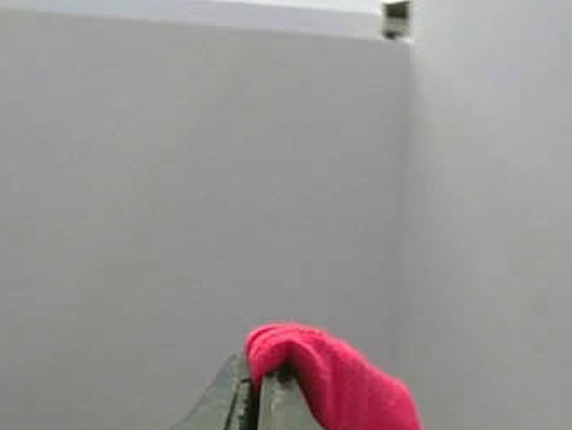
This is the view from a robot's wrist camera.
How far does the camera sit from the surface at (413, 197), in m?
From where the picture was taken, the surface at (413, 197) is about 1.037 metres away.
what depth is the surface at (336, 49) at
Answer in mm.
The distance from the camera to the surface at (336, 49) is 1017 millimetres.
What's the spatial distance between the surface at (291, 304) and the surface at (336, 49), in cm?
distance from the surface at (291, 304) to the surface at (336, 49) is roughly 38.0 centimetres
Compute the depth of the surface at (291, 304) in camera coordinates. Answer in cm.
The surface at (291, 304) has a depth from the camera of 100.3 centimetres.
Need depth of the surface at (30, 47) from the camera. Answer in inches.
From the lens, the surface at (30, 47) is about 34.4 inches away.
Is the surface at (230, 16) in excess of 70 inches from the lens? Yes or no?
no
